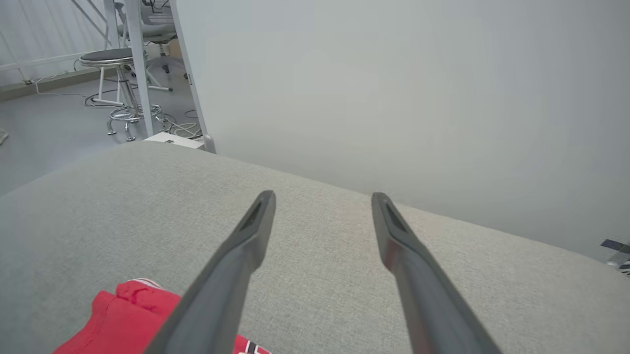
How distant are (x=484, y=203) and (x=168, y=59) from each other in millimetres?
3046

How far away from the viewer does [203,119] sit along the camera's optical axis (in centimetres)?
87.7

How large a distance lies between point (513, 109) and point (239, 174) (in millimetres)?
531

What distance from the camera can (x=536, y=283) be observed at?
1.006ft

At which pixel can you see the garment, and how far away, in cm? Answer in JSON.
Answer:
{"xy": [122, 314], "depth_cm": 21.3}

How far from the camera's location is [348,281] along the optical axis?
0.295 metres

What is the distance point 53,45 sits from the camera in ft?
6.680

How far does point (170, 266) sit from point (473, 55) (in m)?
0.580

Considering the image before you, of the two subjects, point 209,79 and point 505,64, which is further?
point 209,79

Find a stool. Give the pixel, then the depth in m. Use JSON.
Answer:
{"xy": [120, 56], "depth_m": 1.238}

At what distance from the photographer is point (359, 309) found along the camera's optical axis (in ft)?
0.880

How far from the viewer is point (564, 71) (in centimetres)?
36.7

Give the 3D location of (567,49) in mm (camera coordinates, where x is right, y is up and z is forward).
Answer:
(397, 199, 353)

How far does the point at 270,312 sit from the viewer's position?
261mm

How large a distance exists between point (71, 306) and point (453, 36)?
0.675m

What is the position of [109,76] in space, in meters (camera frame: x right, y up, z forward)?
(-1.921, 0.942, 2.206)

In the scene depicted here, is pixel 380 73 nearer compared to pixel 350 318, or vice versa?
pixel 350 318

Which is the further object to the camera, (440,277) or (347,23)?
(347,23)

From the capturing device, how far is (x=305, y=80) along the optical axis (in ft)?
1.956
